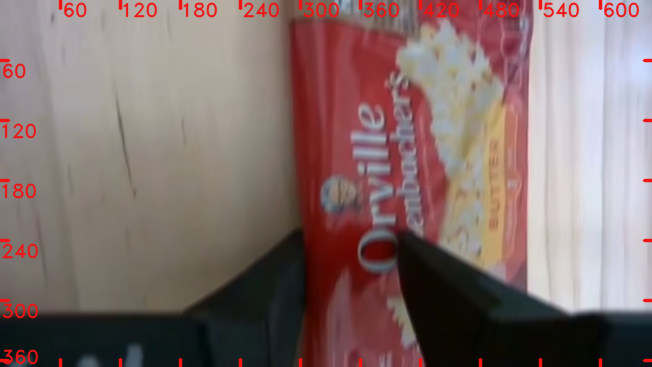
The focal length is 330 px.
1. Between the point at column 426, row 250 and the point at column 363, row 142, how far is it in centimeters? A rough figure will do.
3
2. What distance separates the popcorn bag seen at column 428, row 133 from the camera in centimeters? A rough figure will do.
11
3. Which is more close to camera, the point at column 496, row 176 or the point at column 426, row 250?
point at column 426, row 250
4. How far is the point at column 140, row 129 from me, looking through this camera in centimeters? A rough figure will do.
8
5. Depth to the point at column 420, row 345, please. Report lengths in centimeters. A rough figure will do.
9
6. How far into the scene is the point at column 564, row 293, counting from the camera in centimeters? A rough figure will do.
18
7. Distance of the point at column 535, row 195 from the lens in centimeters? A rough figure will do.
16
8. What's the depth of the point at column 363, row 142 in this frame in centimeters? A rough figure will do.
10
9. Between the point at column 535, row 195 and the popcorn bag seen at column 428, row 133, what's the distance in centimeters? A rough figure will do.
9
